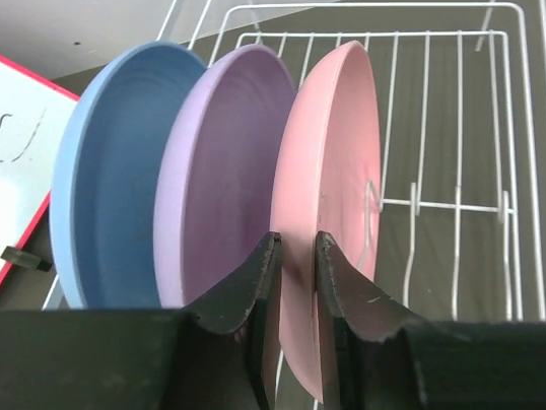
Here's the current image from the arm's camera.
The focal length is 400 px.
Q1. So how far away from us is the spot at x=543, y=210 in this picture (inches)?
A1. 12.2 inches.

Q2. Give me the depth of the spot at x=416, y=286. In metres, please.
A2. 0.309 metres.

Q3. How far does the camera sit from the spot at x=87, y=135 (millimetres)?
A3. 189 millimetres.

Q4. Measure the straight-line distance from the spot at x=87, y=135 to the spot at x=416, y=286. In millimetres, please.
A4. 253 millimetres.

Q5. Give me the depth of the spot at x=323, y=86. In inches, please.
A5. 6.1 inches.

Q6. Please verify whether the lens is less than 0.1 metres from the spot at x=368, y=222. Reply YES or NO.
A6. NO.

